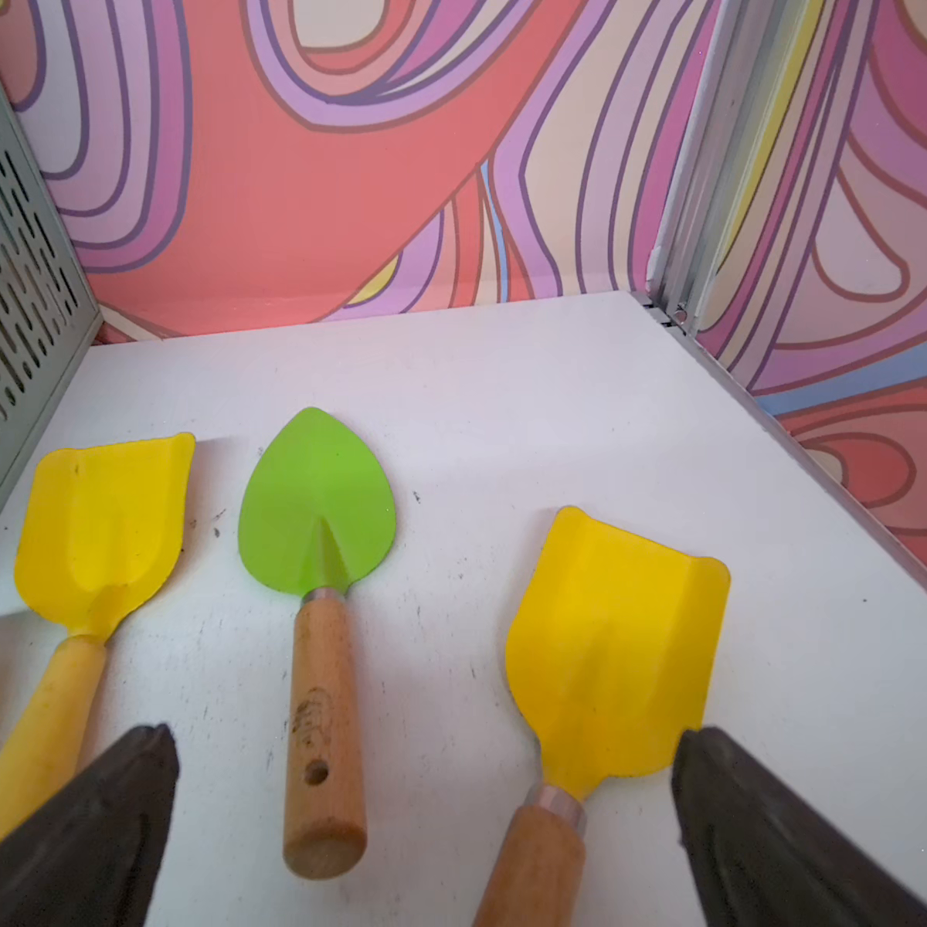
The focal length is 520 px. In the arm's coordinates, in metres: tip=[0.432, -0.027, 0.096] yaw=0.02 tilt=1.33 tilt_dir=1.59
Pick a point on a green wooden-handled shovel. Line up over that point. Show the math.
Green wooden-handled shovel: at (317, 523)
Going straight down, the gripper lands at: (434, 892)
Gap right in the picture ≈ -0.056 m
Gap up in the picture ≈ 0.129 m
Picture right, in the arm's axes = (cos(yaw), sin(yaw)) = (cos(0.02), sin(0.02)) = (1.000, 0.020)
Picture up, in the arm's axes = (-sin(yaw), cos(yaw)) = (-0.020, 1.000)
Move = gap right * picture right + gap up * picture up = -0.056 * (1.000, 0.020) + 0.129 * (-0.020, 1.000) = (-0.059, 0.128) m
Target = tip + move = (0.432, -0.027) + (-0.059, 0.128) = (0.373, 0.101) m
Distance to move = sqrt((-0.059)^2 + 0.128^2) = 0.141 m
Lined up to begin with (within 0.02 m)? 0.141 >= 0.02, so no
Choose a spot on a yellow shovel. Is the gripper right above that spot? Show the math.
Yellow shovel: at (106, 507)
Going straight down, the gripper lands at: (434, 892)
Gap right in the picture ≈ -0.152 m
Gap up in the picture ≈ 0.130 m
Picture right, in the arm's axes = (cos(yaw), sin(yaw)) = (cos(0.02), sin(0.02)) = (1.000, 0.020)
Picture up, in the arm's axes = (-sin(yaw), cos(yaw)) = (-0.020, 1.000)
Move = gap right * picture right + gap up * picture up = -0.152 * (1.000, 0.020) + 0.130 * (-0.020, 1.000) = (-0.155, 0.127) m
Target = tip + move = (0.432, -0.027) + (-0.155, 0.127) = (0.277, 0.100) m
Distance to move = sqrt((-0.155)^2 + 0.127^2) = 0.200 m
Lined up (within 0.02 m)? 0.200 >= 0.02, so no
